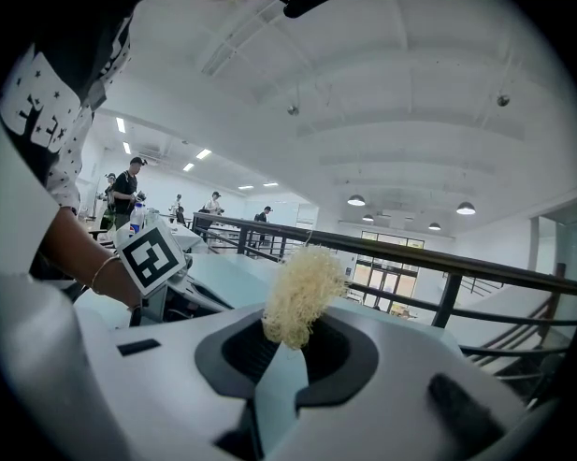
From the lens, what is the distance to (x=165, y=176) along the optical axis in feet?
16.160

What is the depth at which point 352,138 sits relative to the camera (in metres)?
3.184

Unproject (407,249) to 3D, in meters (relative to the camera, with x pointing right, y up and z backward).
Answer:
(0.510, -0.079, -0.502)

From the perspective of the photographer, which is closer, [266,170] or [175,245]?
[175,245]

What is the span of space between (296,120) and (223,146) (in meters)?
1.834

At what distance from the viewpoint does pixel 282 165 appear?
382.7 cm

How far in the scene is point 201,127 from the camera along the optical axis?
2165 millimetres

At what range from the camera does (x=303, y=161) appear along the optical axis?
416.5 cm

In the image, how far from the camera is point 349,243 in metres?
0.652

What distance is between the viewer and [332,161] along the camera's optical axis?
428.1cm

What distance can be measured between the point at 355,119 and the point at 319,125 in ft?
2.979

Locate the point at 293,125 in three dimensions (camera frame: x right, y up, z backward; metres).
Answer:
(0.116, 2.690, -3.175)

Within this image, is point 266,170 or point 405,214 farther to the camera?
point 405,214

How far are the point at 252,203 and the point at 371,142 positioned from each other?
16.476 ft

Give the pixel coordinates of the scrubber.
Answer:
[302,292]

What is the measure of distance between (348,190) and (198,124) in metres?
5.513

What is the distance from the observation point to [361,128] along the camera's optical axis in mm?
2741

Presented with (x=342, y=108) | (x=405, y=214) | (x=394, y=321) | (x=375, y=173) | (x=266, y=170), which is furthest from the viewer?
(x=405, y=214)
